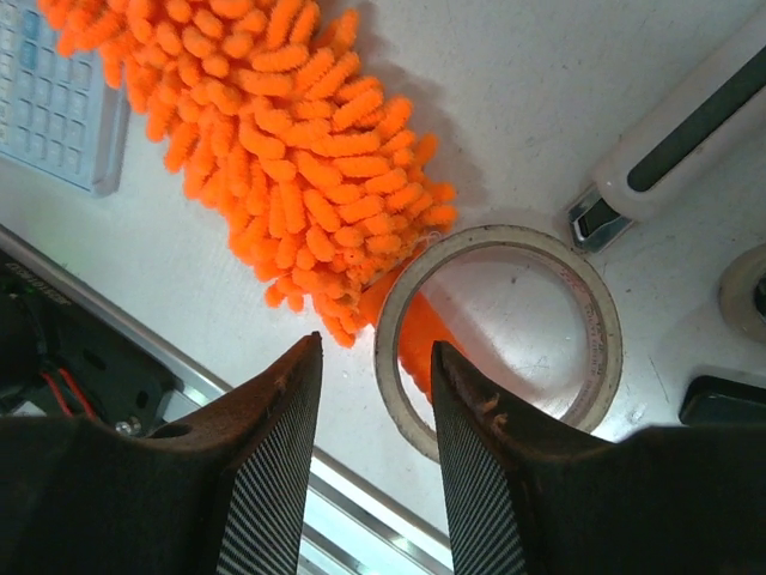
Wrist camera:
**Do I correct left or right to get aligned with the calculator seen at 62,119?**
To center on the calculator seen at 62,119, the arm must translate left.

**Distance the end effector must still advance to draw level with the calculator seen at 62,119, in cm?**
Along where the gripper points, the separation between its tips and the calculator seen at 62,119 is 12.2 centimeters.

